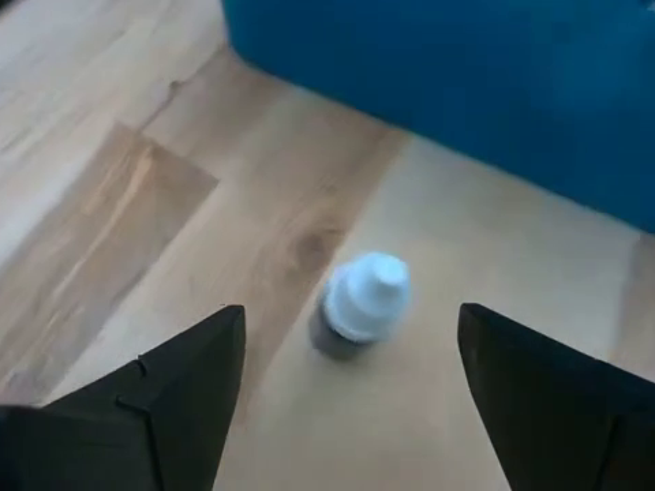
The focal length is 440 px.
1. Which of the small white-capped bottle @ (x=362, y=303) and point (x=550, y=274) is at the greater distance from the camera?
Point (x=550, y=274) is further.
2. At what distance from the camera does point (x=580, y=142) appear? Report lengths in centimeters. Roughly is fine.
Approximately 14 centimeters.
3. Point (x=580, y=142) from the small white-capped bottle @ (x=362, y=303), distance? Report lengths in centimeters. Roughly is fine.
10 centimeters or so.
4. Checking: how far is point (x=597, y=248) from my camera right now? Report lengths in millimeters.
Point (x=597, y=248) sits about 156 millimeters away.
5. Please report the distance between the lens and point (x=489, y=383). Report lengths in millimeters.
It's roughly 91 millimeters from the lens.
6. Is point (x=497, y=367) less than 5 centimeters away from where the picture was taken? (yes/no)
No
